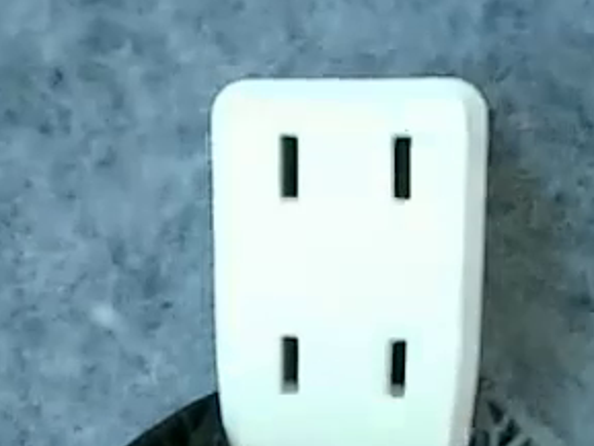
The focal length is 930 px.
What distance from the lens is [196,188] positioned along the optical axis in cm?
12.1

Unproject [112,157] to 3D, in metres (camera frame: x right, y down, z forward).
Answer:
(-0.023, -0.008, 0.119)

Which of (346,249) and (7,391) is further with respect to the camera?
(7,391)

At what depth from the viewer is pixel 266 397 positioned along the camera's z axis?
0.111 m

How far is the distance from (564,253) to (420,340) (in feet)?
0.098

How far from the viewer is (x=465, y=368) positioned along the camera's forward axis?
107 mm

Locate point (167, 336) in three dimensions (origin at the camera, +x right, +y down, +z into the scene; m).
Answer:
(-0.018, 0.016, 0.128)

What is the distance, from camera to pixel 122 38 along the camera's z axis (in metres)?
0.114

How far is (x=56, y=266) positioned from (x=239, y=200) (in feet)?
0.104

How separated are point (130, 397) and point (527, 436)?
56mm

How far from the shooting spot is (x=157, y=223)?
0.401ft

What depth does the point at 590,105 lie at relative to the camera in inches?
4.65

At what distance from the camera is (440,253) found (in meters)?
0.104

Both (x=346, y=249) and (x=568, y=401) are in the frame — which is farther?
(x=568, y=401)

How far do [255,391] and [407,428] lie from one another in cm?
1.9

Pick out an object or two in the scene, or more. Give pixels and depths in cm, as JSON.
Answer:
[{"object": "white outlet socket", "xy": [348, 284], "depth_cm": 10.7}]

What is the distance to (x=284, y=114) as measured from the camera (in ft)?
0.343
